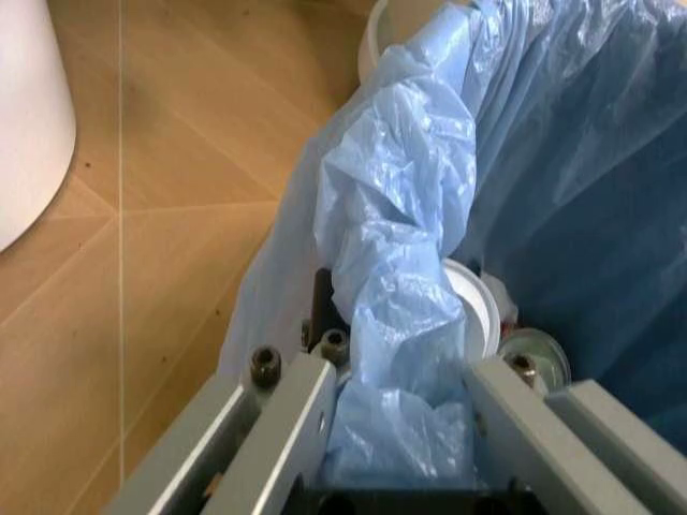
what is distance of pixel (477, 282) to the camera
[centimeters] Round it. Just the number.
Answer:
20
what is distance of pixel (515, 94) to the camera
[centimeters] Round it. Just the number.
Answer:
18
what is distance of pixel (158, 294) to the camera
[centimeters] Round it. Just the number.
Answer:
39
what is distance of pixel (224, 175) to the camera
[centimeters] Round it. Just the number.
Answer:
48
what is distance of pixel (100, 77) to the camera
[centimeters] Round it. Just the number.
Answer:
49
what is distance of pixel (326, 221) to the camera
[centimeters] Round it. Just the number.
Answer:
11
